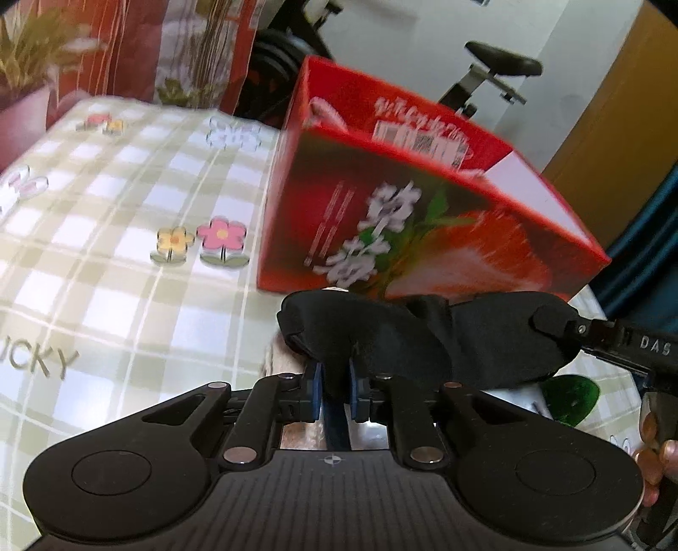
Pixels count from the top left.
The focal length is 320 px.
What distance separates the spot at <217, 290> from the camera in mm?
approximately 213 millimeters
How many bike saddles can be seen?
Just one
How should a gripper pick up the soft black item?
Pinch a fold of it gently and lift slowly so it doesn't drag other things along.
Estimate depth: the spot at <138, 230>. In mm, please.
approximately 217 millimeters
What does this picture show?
A black gripper reaches toward a soft black item in front of an open red box on a checked tablecloth, with an exercise bike in the background.
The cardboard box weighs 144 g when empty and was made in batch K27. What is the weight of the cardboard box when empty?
It weighs 144 g when empty.
